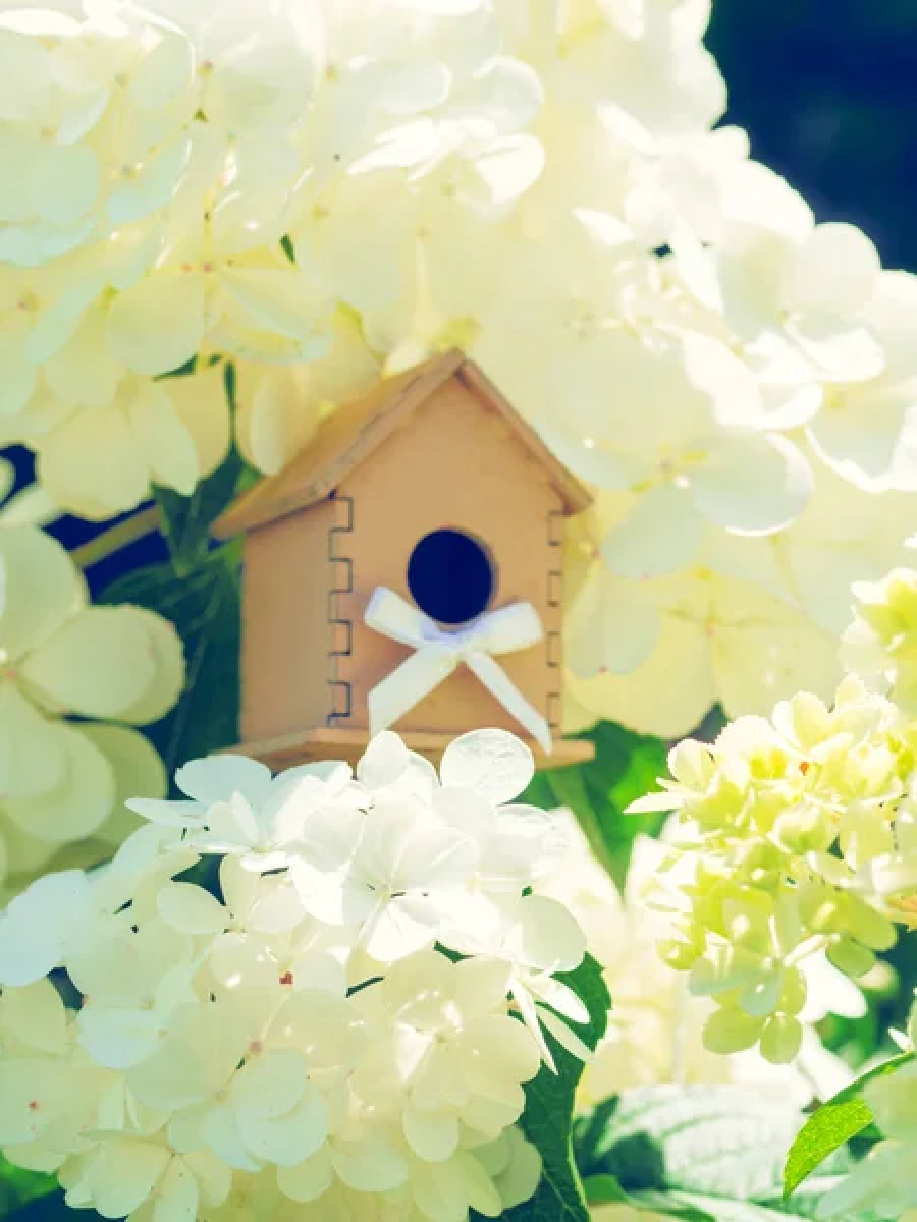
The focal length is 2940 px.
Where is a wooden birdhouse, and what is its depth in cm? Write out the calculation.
Location: (406, 577)
Endpoints: (337, 756), (483, 377)
Span in pixels = sqrt((483 - 337)^2 + (756 - 377)^2) = 406 px
Actual span ≈ 8.0 cm
Distance = focal length * actual span / span in pixels = 2940 * 8.0 / 406 = 57.9 cm
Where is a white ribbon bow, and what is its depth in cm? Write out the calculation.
Location: (451, 656)
Endpoints: (367, 624), (534, 644)
Span in pixels = sqrt((534 - 367)^2 + (644 - 624)^2) = 168 px
Actual span ≈ 3.2 cm
Distance = focal length * actual span / span in pixels = 2940 * 3.2 / 168 = 56.0 cm
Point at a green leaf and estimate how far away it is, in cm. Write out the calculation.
Location: (695, 1143)
Endpoints: (579, 1147), (791, 1139)
Span in pixels = sqrt((791 - 579)^2 + (1147 - 1139)^2) = 212 px
Actual span ≈ 4.0 cm
Distance = focal length * actual span / span in pixels = 2940 * 4.0 / 212 = 55.5 cm
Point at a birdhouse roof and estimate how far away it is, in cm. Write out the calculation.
Location: (369, 436)
Endpoints: (219, 518), (516, 412)
Span in pixels = sqrt((516 - 219)^2 + (518 - 412)^2) = 315 px
Actual span ≈ 6.1 cm
Distance = focal length * actual span / span in pixels = 2940 * 6.1 / 315 = 56.9 cm
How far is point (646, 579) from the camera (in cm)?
59.0
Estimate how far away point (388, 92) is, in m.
0.55
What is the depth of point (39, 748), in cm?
56.9
